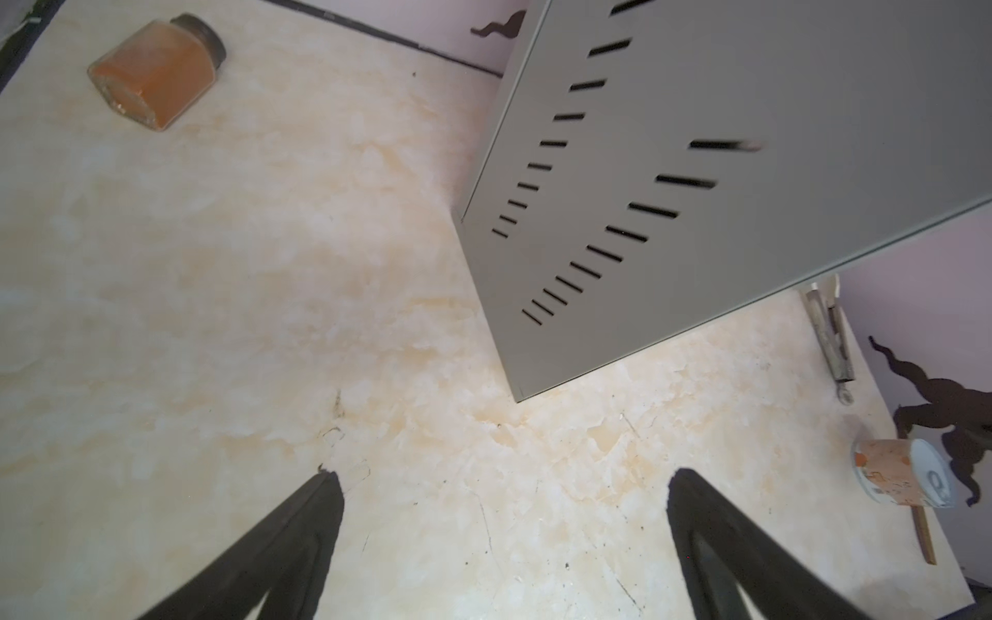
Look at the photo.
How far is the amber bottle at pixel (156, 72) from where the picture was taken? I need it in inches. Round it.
12 in from the camera.
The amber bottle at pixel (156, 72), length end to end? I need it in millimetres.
Approximately 110 mm.
